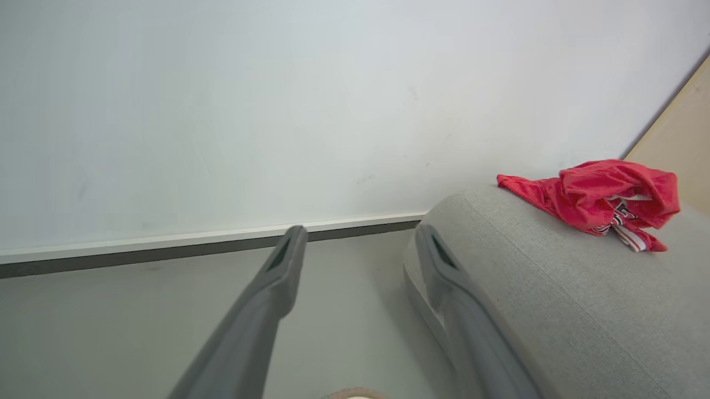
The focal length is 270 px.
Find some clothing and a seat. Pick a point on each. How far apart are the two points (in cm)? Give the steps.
Clothing: at (605, 197), depth ~ 42.1 cm
Seat: at (543, 300), depth ~ 38.7 cm
Difference in the image plane ~ 19.8 cm
Depth difference = 42.1 - 38.7 = 3.4 cm
Straight-line distance = sqrt(difference in the image plane**2 + depth difference**2) = sqrt(19.8**2 + 3.4**2) = 20.1 cm
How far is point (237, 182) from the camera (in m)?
0.576
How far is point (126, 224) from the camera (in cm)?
53.1
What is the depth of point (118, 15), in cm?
34.4
